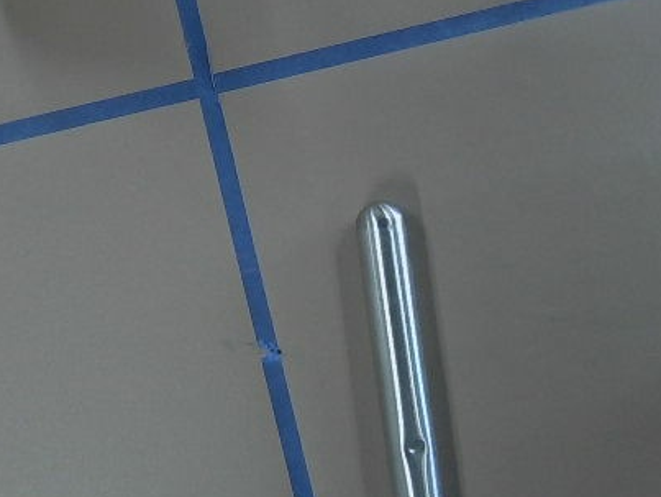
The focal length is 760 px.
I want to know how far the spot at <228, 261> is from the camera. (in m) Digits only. 0.379
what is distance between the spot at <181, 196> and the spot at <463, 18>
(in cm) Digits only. 16.3
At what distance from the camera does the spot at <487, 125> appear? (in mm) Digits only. 383
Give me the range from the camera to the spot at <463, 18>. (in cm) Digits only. 37.9
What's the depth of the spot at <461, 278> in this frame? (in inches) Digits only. 15.3
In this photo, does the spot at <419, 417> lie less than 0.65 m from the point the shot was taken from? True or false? True.
